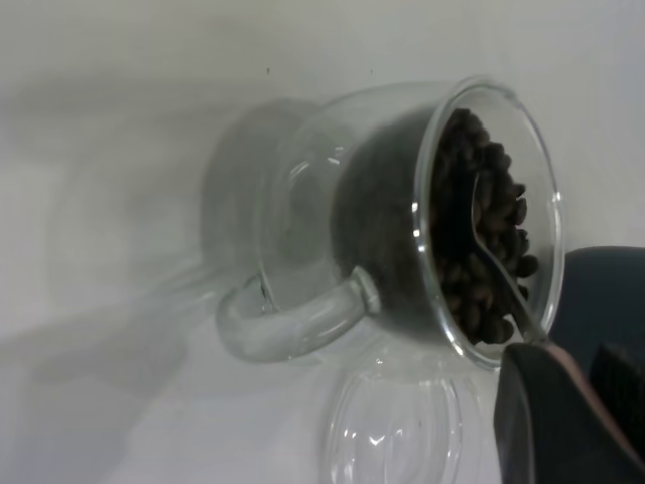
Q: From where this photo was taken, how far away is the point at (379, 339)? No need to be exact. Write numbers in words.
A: twenty-seven centimetres
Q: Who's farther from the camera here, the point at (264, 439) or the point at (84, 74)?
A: the point at (264, 439)
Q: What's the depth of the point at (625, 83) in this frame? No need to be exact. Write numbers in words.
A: fifty-three centimetres
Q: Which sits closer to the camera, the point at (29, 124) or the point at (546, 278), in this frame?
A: the point at (29, 124)
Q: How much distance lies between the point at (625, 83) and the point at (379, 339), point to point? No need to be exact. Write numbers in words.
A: thirty-nine centimetres
